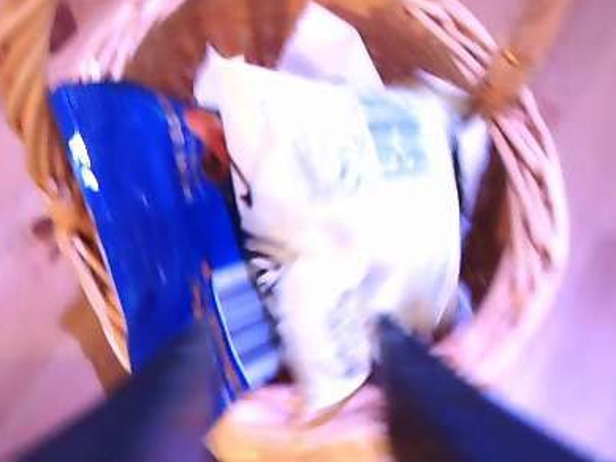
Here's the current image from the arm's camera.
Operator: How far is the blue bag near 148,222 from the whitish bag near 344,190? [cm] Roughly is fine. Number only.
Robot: 6
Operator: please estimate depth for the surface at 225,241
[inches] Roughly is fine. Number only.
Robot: 9
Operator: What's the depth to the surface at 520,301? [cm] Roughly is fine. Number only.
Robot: 24
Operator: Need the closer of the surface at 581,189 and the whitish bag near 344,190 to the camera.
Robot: whitish bag near 344,190
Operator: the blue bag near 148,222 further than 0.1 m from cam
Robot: yes
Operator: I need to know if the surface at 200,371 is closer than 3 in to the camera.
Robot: no
